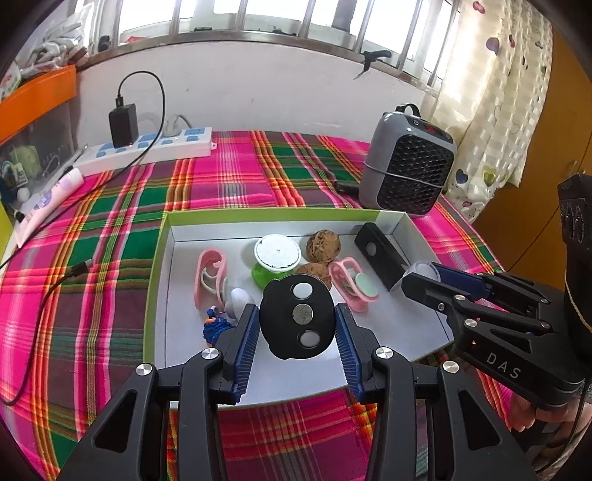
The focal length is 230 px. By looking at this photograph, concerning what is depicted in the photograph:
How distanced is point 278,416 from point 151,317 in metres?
0.10

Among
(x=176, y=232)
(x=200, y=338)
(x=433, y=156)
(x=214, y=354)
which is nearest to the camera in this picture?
(x=214, y=354)

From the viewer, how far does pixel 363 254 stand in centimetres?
22.1

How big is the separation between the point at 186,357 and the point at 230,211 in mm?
117

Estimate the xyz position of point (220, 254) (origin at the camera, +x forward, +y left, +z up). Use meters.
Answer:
(0.167, 0.057, -0.002)

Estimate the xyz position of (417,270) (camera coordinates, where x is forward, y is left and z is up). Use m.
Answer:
(0.151, -0.090, -0.014)

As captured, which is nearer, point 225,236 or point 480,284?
point 480,284

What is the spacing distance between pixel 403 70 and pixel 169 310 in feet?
2.51

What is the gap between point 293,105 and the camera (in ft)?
1.46

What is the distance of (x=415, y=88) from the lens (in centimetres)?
45.6

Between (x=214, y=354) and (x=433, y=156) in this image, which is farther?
(x=433, y=156)

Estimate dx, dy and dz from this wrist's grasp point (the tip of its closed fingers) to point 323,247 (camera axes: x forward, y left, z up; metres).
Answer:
(0.054, -0.023, 0.038)

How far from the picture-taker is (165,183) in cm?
24.7

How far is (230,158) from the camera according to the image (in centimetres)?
31.6

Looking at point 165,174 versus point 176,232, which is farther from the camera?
point 165,174

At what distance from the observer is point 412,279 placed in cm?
14.2

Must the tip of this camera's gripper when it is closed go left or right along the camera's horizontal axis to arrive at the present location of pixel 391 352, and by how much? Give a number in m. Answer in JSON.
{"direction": "right", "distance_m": 0.037}

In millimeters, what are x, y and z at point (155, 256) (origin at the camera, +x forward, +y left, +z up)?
(135, 96, -4)

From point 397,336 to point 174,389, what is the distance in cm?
16.8

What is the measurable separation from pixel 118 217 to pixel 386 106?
63.8 centimetres

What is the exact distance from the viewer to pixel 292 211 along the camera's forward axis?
197mm

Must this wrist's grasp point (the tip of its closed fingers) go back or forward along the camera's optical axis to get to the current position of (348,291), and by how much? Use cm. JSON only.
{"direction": "forward", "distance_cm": 5.4}

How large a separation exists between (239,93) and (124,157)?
0.916ft

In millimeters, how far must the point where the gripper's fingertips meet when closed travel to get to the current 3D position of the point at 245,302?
34

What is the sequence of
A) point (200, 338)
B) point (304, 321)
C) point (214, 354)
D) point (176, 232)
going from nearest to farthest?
point (214, 354) → point (304, 321) → point (200, 338) → point (176, 232)

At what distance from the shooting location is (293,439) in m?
0.11

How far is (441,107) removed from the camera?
455mm
